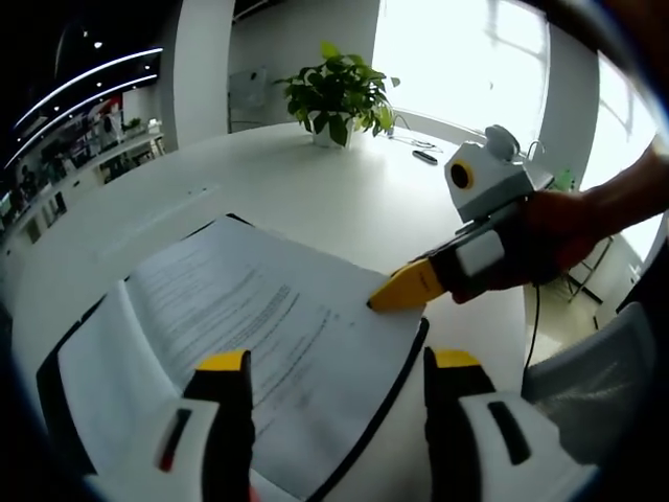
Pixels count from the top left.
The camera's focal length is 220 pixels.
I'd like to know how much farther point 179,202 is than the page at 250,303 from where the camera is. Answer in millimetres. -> roughly 153 millimetres
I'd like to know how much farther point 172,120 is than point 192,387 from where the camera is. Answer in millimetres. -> roughly 1571 millimetres
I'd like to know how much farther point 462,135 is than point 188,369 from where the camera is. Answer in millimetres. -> roughly 1527 millimetres
